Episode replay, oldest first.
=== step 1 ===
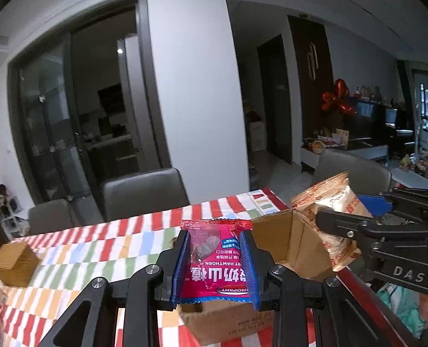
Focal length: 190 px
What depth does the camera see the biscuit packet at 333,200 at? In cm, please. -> 12.7 centimeters
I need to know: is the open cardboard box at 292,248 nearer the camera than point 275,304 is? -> No
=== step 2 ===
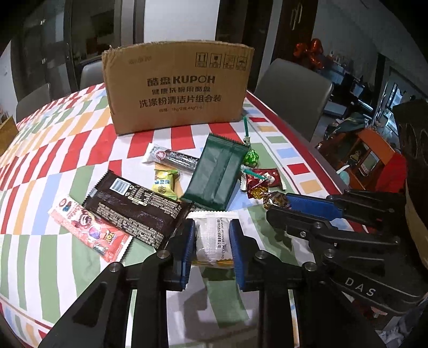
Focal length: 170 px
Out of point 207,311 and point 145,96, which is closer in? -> Point 207,311
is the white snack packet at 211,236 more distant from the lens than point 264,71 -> No
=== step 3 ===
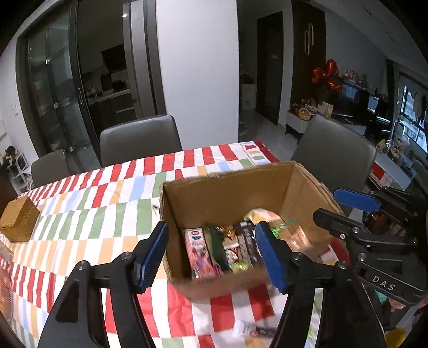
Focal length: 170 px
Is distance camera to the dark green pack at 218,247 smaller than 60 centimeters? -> Yes
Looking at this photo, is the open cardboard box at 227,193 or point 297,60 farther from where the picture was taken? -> Point 297,60
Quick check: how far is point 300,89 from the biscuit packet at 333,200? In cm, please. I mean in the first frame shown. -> 250.6 centimeters
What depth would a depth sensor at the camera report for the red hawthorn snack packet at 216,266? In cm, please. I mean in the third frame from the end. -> 9.2 centimeters
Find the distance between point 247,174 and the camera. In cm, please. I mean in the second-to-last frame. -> 19.4 centimeters
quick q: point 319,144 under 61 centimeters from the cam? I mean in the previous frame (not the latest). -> Yes
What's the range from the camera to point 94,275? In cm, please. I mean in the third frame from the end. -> 37.4 centimeters
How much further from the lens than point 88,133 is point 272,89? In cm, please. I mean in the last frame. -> 130.2 centimeters
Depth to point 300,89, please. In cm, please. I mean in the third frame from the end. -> 208.6 centimeters
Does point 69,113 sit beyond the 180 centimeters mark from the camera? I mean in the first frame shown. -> No
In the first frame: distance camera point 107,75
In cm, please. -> 270.6 centimeters
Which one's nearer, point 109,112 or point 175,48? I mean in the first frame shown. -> Point 175,48
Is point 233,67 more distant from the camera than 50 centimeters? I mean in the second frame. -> No
